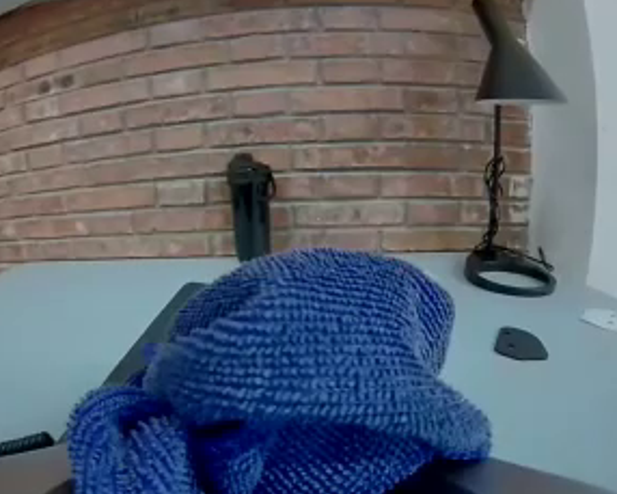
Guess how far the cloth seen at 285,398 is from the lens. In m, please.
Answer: 0.060 m.
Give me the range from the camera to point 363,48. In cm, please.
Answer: 61.5 cm.
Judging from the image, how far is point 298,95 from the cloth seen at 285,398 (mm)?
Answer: 667 mm.
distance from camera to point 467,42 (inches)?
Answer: 24.2 in.
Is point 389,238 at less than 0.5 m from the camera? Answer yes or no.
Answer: No.
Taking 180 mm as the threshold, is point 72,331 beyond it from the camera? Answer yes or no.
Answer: Yes.
